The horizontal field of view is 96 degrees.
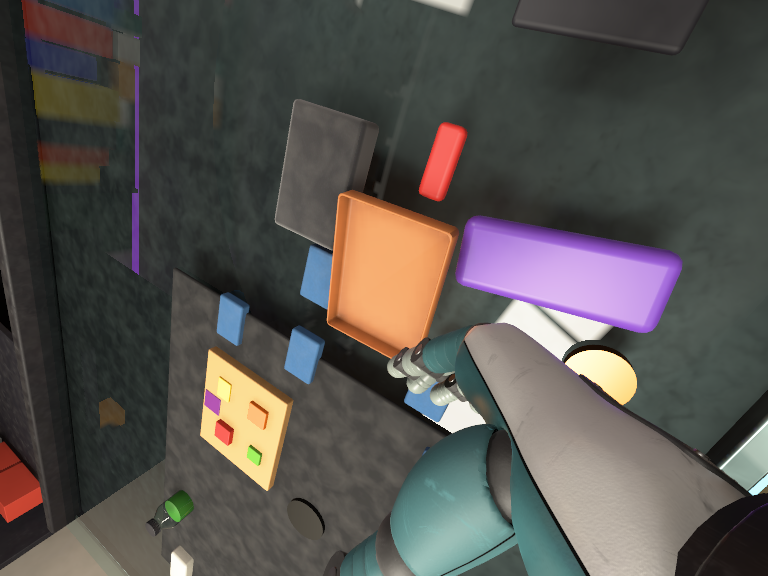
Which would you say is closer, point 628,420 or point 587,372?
point 628,420

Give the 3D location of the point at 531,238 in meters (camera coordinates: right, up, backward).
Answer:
(0.164, 0.055, -0.384)

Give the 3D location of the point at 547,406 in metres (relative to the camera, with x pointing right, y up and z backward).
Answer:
(0.040, -0.029, -0.085)

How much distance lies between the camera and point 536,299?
15.69 inches

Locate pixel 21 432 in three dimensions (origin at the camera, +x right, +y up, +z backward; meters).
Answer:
(-2.353, -0.938, -2.248)

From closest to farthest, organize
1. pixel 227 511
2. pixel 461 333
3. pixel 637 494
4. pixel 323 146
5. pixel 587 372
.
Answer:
1. pixel 637 494
2. pixel 461 333
3. pixel 587 372
4. pixel 323 146
5. pixel 227 511

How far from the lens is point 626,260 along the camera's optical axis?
34.9cm

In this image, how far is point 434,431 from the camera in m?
0.540

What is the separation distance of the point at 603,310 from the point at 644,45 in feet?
0.832

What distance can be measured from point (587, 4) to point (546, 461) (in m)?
0.433

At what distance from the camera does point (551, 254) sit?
1.242ft

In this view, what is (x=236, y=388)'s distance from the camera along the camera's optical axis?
716 millimetres

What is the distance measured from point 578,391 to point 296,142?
1.588 ft

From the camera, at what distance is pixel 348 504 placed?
0.674m

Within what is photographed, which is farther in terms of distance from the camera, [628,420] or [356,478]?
[356,478]

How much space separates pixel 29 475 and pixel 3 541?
1.232ft

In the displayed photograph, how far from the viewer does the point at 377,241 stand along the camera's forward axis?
0.474 m

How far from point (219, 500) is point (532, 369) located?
1.071 meters

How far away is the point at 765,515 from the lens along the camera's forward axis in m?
0.050

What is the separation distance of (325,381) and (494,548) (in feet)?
1.833

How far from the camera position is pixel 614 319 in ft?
1.206

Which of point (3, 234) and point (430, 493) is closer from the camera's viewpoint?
point (430, 493)

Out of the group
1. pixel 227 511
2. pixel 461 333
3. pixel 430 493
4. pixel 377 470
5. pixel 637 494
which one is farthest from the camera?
pixel 227 511
